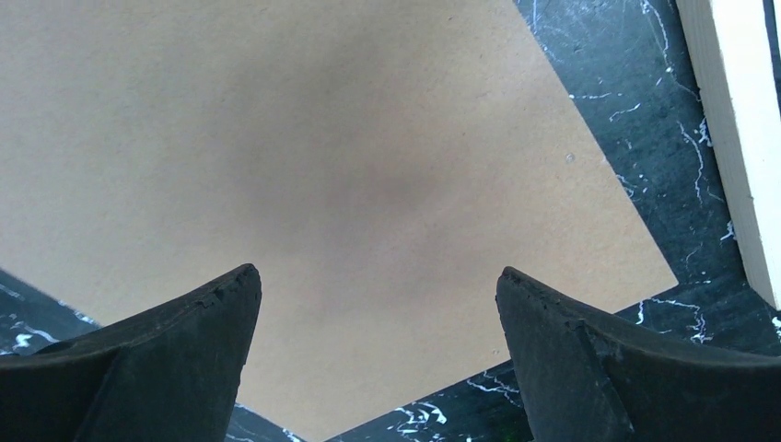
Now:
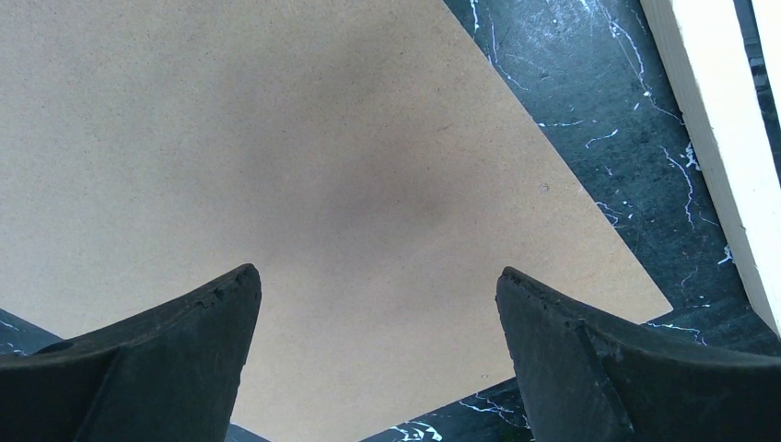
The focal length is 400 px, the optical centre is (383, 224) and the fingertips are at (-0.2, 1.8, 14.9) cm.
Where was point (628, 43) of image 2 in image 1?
[656, 20]
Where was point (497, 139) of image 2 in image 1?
[531, 107]
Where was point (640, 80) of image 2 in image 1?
[664, 56]
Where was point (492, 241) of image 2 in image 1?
[516, 211]
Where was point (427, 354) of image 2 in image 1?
[443, 328]
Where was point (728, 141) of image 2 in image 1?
[744, 112]
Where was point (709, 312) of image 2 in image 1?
[709, 289]
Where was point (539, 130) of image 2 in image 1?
[570, 100]
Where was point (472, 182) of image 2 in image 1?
[504, 150]
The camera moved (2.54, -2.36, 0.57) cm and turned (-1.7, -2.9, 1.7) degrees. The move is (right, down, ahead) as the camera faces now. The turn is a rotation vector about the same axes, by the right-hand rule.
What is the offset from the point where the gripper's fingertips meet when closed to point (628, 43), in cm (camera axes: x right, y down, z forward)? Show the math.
In image 1: (656, 20)
Lens distortion: small
Corrected for the turn = (656, 20) rotated by (1.7, 2.9, -1.7) degrees = (685, -12)
Parallax in x = 685 − 628 = 57 px
Pixels from centre = 685 − 383 = 302 px
Depth = (focal length × move right − pixels from centre × move ahead) ÷ parallax = (400 × 2.54 − 302 × 0.57) ÷ 57 = (1016 − 172.14) ÷ 57 = 843.86 ÷ 57 = 14.8 cm
Right of the camera ≈ 9.2 cm
Down from the camera ≈ -6.9 cm
Offset = (right, down, depth) − fingertips = (9.2, -6.9, 14.8) − (-0.2, 1.8, 14.9) = (9.4, -8.7, -0.1) cm
Between the fingers? no
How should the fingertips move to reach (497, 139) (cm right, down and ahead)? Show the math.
In image 1: (531, 107)
Lens distortion: small
Corrected for the turn = (531, 107) rotated by (1.7, 2.9, -1.7) degrees = (552, 87)
Parallax in x = 552 − 497 = 55 px
Pixels from centre = 552 − 383 = 169 px
Depth = (focal length × move right − pixels from centre × move ahead) ÷ parallax = (400 × 2.54 − 169 × 0.57) ÷ 55 = (1016 − 96.33) ÷ 55 = 919.67 ÷ 55 = 16.7 cm
Right of the camera = (x − centre x) × depth ÷ focal length = (497 − 383) × 16.7 ÷ 400 = 4.8 cm
Down from the camera = (y − centre y) × depth ÷ focal length = (139 − 224) × 16.7 ÷ 400 = -3.5 cm
Offset = (right, down, depth) − fingertips = (4.8, -3.5, 16.7) − (-0.2, 1.8, 14.9) = (5.0, -5.3, 1.8) cm
Between the fingers? no
